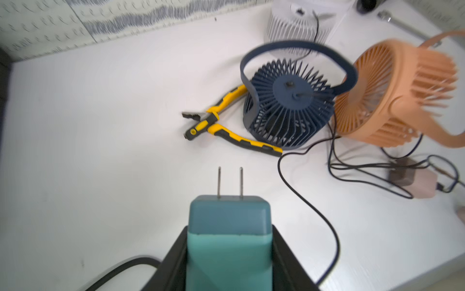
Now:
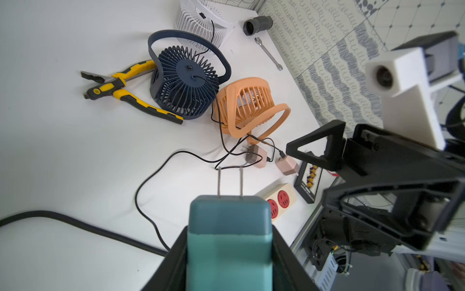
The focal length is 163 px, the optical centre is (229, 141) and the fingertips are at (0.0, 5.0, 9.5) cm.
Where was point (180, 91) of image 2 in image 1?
[278, 117]
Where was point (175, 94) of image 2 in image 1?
[273, 122]
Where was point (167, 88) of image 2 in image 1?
[264, 116]
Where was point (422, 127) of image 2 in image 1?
out of view
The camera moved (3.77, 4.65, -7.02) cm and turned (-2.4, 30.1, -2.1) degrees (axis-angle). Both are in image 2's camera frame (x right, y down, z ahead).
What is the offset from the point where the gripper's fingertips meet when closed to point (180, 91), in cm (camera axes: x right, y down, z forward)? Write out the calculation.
In image 1: (278, 117)
Lens distortion: small, but non-square pixels can throw off triangulation
Estimated depth ≈ 30.5 cm
Right of the camera ≈ -9.2 cm
Down from the camera ≈ -8.7 cm
Offset = (right, down, depth) - fingertips = (-9.2, -8.7, 30.5) - (0.0, 5.0, 9.5) = (-9.2, -13.7, 21.0) cm
If I closed now, would that point be between the fingertips? no
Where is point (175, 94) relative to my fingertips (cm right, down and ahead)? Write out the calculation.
In image 1: (273, 122)
Lens distortion: small, but non-square pixels can throw off triangulation
Estimated depth ≈ 29.0 cm
Right of the camera ≈ -9.5 cm
Down from the camera ≈ -7.8 cm
Offset = (right, down, depth) - fingertips = (-9.5, -7.8, 29.0) - (0.0, 5.0, 9.5) = (-9.5, -12.8, 19.5) cm
If I closed now, would that point be between the fingertips? no
